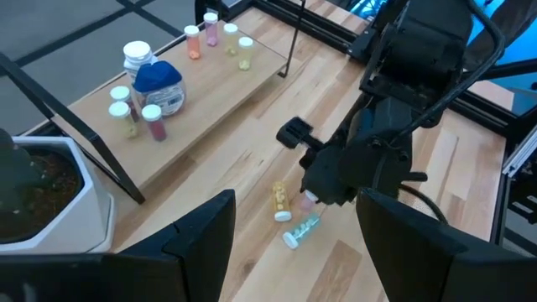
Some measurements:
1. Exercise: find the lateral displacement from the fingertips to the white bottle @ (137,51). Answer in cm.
Something like 22.1 cm to the left.
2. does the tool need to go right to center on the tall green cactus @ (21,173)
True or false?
false
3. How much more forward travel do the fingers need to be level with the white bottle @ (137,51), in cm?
Around 35.3 cm to go.
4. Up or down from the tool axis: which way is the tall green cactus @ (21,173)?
The gripper should go down.
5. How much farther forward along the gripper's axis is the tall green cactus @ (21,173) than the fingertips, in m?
Around 0.138 m to go.
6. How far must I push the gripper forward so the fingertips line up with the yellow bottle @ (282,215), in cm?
The yellow bottle @ (282,215) is 27.3 cm ahead.
